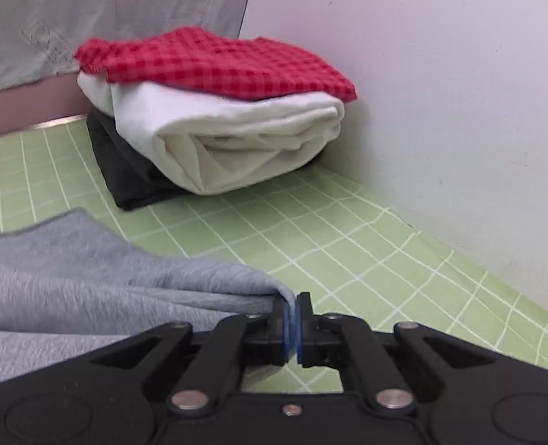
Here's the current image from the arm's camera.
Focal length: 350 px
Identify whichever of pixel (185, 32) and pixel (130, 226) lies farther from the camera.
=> pixel (185, 32)
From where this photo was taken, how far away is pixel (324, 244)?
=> 0.334 m
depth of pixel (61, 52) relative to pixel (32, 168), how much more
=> 0.070 m
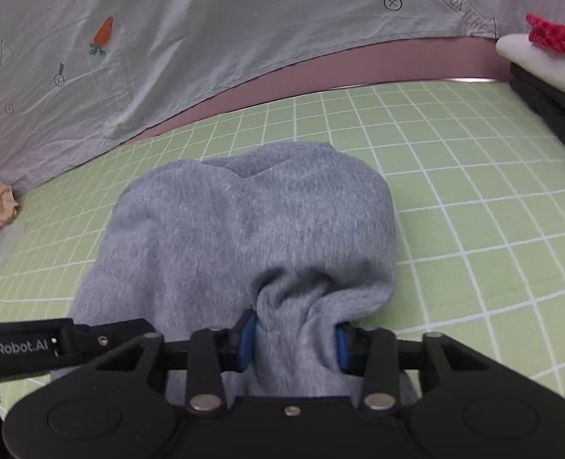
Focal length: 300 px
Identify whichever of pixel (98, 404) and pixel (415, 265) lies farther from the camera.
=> pixel (415, 265)
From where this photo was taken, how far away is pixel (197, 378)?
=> 0.063 m
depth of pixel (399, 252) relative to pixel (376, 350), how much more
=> 0.111 m
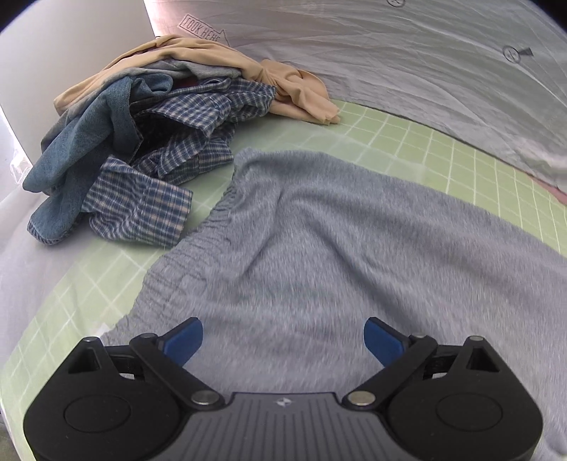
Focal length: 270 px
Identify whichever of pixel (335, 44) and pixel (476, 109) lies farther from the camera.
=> pixel (335, 44)
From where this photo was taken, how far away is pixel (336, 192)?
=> 0.236 m
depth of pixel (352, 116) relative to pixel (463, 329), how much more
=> 0.207 m
